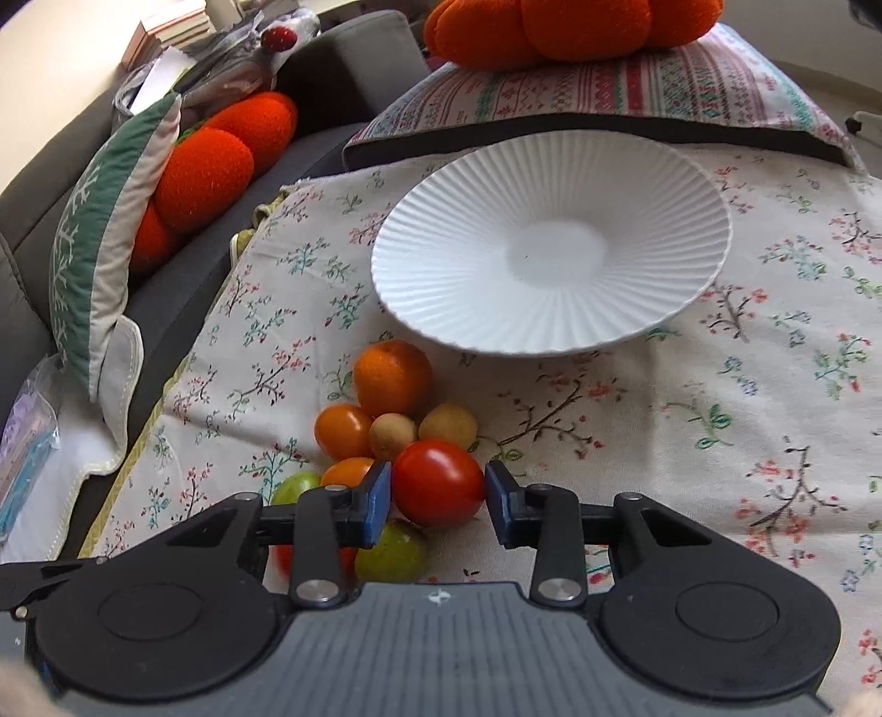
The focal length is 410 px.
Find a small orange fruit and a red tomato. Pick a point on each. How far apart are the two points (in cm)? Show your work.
Small orange fruit: at (390, 374), depth ≈ 19.7 cm
Red tomato: at (436, 479), depth ≈ 15.9 cm
Gap in the image plane ≈ 4.7 cm
Depth gap = 19.7 − 15.9 = 3.8 cm
Total distance = √(gap in the image plane² + depth gap²) = √(4.7² + 3.8²) = 6.0 cm
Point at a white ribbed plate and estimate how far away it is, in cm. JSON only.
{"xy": [555, 242], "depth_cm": 24.8}
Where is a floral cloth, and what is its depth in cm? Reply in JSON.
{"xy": [742, 414], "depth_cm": 14.7}
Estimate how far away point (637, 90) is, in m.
0.265
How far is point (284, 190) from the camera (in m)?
0.448
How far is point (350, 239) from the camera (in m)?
0.355
